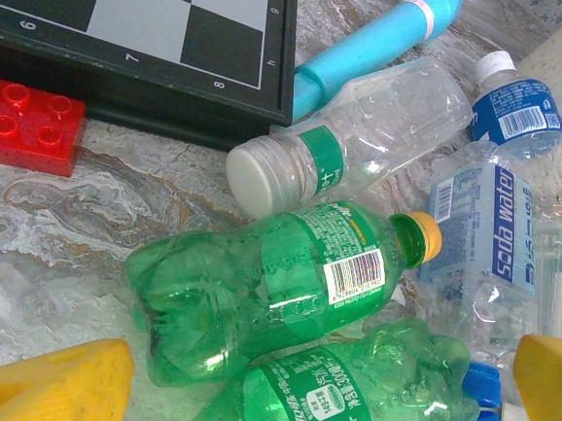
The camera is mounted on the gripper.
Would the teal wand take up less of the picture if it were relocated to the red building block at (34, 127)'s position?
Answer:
no
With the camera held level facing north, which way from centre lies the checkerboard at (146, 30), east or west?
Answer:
west
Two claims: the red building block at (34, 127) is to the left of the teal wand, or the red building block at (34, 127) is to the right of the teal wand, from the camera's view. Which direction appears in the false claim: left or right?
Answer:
right
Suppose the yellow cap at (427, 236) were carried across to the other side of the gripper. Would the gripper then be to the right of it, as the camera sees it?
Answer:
yes
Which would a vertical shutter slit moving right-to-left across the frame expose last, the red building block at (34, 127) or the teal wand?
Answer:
the red building block
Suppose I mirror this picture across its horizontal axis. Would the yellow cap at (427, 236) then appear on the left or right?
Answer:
right
